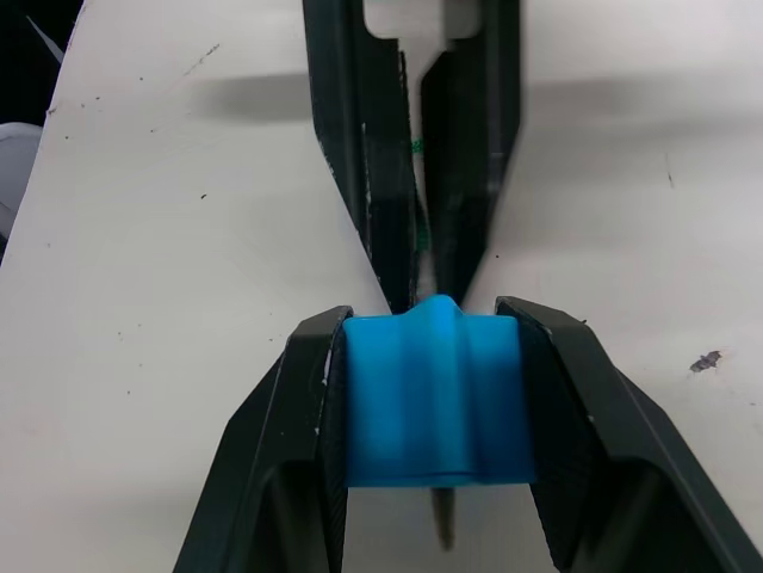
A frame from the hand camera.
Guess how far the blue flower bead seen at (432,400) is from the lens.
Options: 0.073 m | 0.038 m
0.073 m
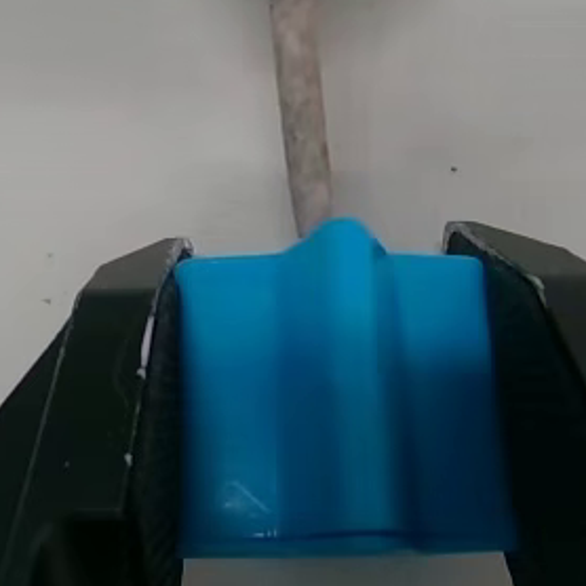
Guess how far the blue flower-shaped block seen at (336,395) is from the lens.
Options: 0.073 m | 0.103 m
0.073 m
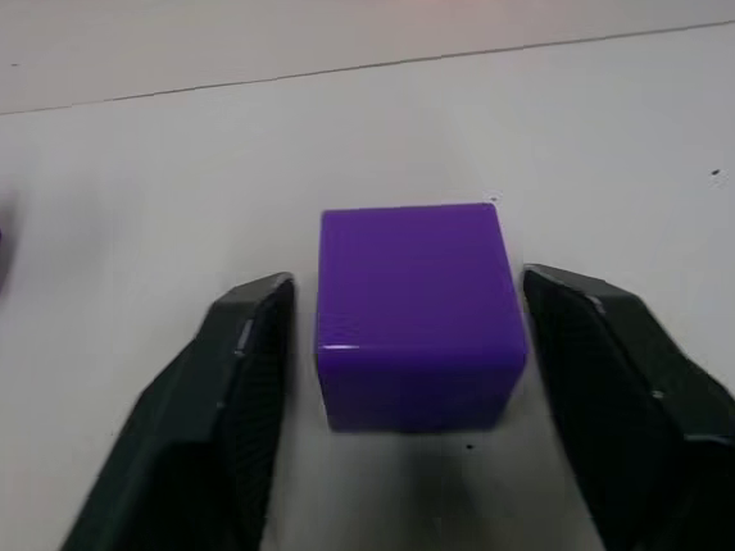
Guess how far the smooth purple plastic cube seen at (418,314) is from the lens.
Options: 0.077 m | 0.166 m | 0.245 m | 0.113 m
0.077 m
